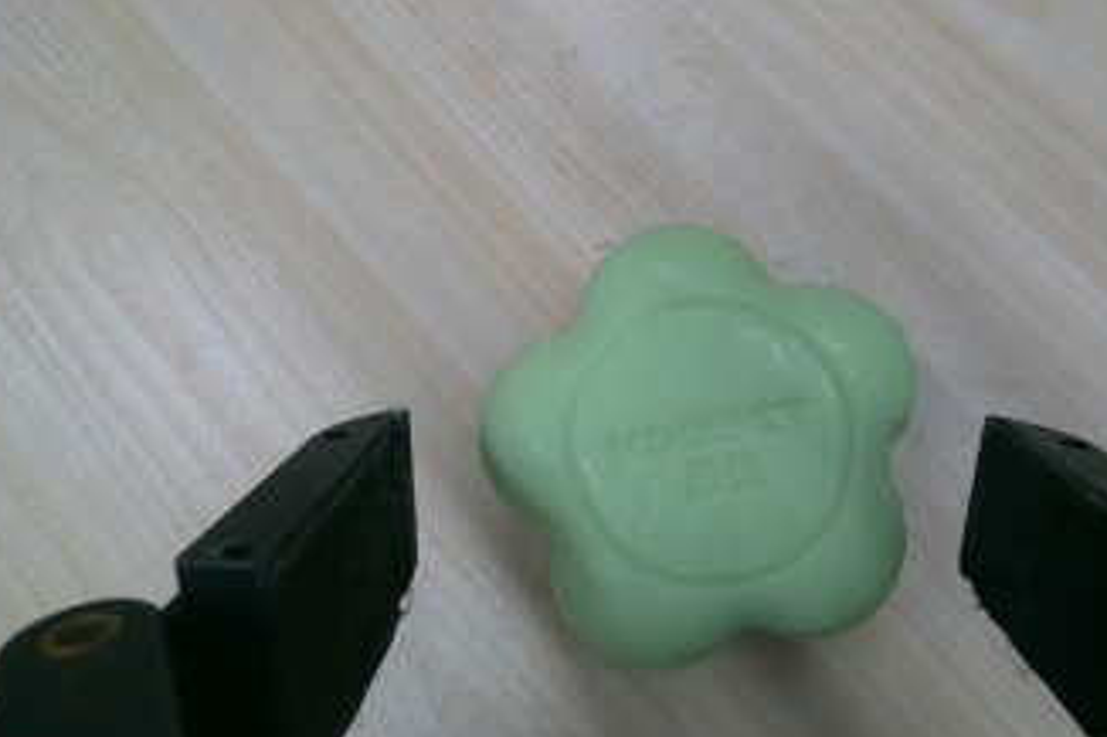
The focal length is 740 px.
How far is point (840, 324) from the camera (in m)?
0.105
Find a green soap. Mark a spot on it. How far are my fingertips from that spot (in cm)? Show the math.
Where the fingertips would meet: at (675, 439), depth ≈ 11.2 cm
Green soap: at (691, 426), depth ≈ 10.2 cm
Ahead = object depth - fingertip depth = 10.2 - 11.2 = -1.0 cm
Right of the fingertips ≈ 0.1 cm
Down from the fingertips ≈ -0.2 cm
Distance = √(ahead² + right² + down²) = √((-1.0)² + 0.1² + (-0.2)²) = 1.0 cm
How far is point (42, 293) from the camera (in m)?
0.141
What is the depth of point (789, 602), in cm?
10.1
